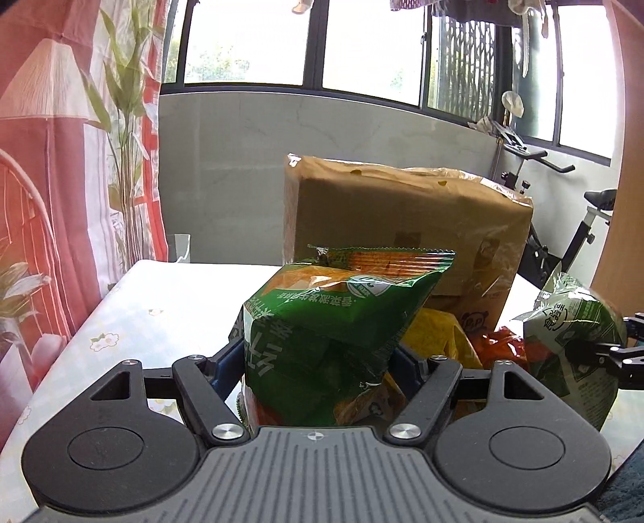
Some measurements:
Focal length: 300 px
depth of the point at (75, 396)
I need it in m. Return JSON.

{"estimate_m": 0.23}

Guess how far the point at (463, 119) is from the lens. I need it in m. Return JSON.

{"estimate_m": 1.67}

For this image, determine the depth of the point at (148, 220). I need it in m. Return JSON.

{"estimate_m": 0.67}

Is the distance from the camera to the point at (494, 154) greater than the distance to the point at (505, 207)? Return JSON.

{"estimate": true}

